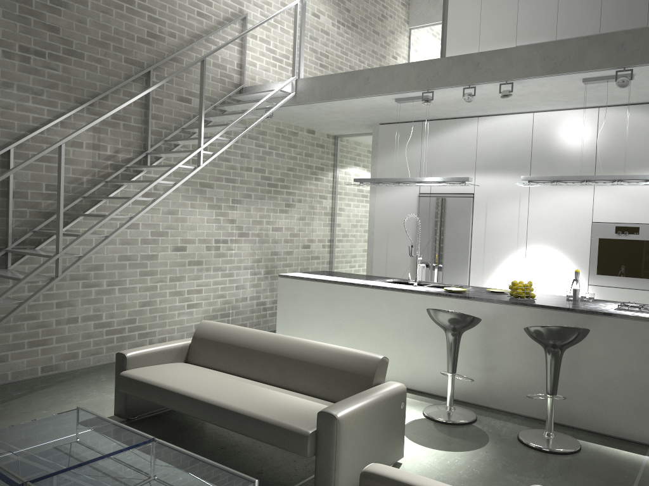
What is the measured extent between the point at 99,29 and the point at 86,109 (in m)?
0.83

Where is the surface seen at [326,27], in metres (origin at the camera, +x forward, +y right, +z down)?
(8.69, 0.02, -3.34)

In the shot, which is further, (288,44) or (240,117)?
(288,44)

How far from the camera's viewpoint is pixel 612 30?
800 cm

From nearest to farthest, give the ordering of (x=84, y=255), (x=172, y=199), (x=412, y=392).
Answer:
(x=84, y=255) → (x=412, y=392) → (x=172, y=199)

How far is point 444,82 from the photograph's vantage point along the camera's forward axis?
5.64 metres

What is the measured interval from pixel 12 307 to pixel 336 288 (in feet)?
10.1

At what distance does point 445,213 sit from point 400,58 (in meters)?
4.61

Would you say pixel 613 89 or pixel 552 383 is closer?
pixel 552 383

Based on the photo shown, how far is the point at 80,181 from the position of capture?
220 inches

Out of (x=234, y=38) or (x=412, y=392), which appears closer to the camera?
(x=412, y=392)

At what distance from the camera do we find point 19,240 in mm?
5079

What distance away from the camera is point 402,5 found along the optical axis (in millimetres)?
10555

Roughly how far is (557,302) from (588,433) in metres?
1.10

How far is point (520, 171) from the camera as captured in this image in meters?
6.68

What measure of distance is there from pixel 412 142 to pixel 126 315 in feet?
13.8

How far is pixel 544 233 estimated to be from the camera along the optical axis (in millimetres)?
6527

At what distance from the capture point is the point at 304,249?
857 cm

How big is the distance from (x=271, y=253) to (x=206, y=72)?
2.59 meters

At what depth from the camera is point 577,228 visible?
20.7 ft

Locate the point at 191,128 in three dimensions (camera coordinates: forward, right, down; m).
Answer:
(6.40, -1.51, -1.30)

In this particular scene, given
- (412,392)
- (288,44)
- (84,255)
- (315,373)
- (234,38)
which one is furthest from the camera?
(288,44)

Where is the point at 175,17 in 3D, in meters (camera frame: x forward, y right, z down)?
(6.40, -1.70, -2.57)
